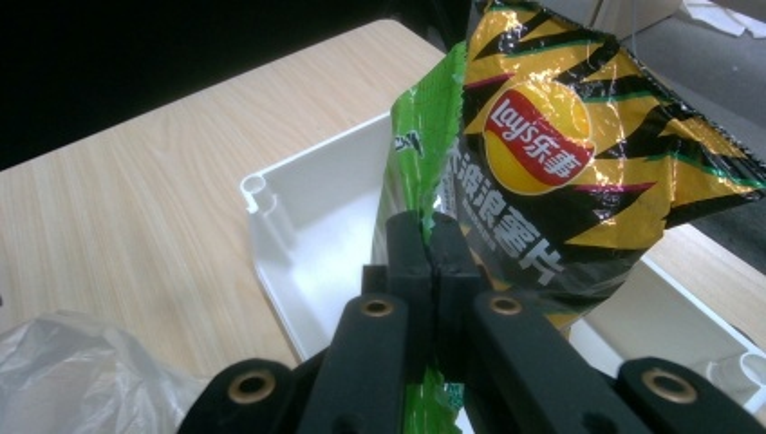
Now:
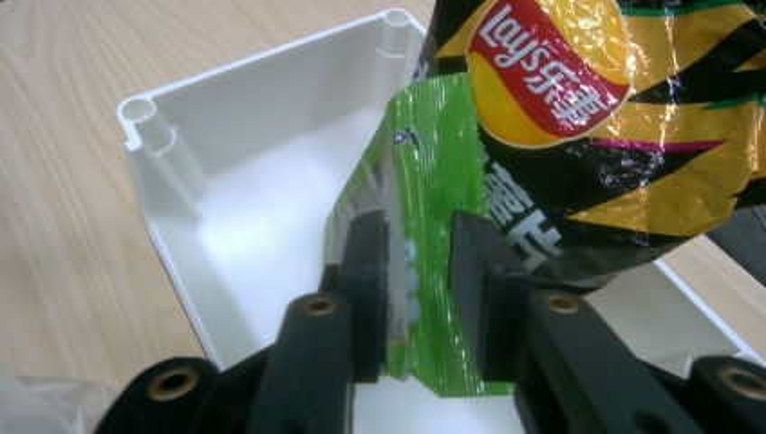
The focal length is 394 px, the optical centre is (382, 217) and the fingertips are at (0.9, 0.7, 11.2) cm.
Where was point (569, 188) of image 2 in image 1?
[564, 221]
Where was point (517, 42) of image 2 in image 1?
[516, 123]
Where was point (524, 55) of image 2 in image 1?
[522, 131]
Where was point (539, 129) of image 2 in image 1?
[537, 181]
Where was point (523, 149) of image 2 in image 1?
[527, 195]
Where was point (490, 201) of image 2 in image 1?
[510, 235]
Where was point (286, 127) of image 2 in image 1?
[353, 189]
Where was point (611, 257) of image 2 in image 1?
[599, 269]
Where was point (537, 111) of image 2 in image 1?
[535, 169]
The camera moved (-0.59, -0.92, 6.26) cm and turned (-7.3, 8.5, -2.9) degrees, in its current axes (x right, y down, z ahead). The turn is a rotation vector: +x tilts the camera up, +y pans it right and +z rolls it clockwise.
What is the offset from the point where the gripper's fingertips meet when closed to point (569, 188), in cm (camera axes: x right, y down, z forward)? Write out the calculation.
Same point in image 1: (564, 221)
Lens distortion: small
Corrected for the turn = (564, 221) rotated by (7.3, -8.5, 2.9) degrees = (499, 179)
Shift in x = 499 - 569 = -70 px
Pixels from centre = 499 - 382 = 117 px
Depth = (focal length * move right - pixels from centre * move ahead) / shift = (394 * (-0.59) - 117 * 6.26) / (-70) = (-232.46 - 732.42) / (-70) = -964.88 / (-70) = 13.8 cm
Right of the camera = (x - centre x) * depth / focal length = (569 - 382) * 13.8 / 394 = 6.5 cm
Down from the camera = (y - centre y) * depth / focal length = (188 - 217) * 13.8 / 394 = -1.0 cm
From the fingertips = (right, down, depth) - fingertips = (6.5, -1.0, 13.8) - (0.9, 0.7, 11.2) = (5.6, -1.7, 2.6) cm
Between the fingers? no
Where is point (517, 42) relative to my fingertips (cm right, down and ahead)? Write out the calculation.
Same point in image 1: (516, 123)
Lens distortion: small
Corrected for the turn = (516, 123) rotated by (7.3, -8.5, 2.9) degrees = (463, 78)
Shift in x = 463 - 517 = -54 px
Pixels from centre = 463 - 382 = 81 px
Depth = (focal length * move right - pixels from centre * move ahead) / shift = (394 * (-0.59) - 81 * 6.26) / (-54) = (-232.46 - 507.06) / (-54) = -739.52 / (-54) = 13.7 cm
Right of the camera = (x - centre x) * depth / focal length = (517 - 382) * 13.7 / 394 = 4.7 cm
Down from the camera = (y - centre y) * depth / focal length = (42 - 217) * 13.7 / 394 = -6.1 cm
From the fingertips = (right, down, depth) - fingertips = (4.7, -6.1, 13.7) - (0.9, 0.7, 11.2) = (3.8, -6.8, 2.5) cm
Between the fingers? no
